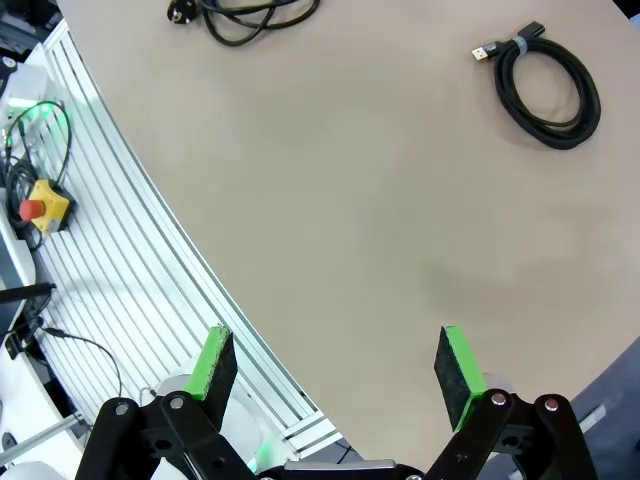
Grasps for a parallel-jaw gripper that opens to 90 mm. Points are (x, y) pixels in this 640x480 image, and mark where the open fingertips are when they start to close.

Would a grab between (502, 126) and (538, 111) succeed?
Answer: Yes

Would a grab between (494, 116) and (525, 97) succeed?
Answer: Yes

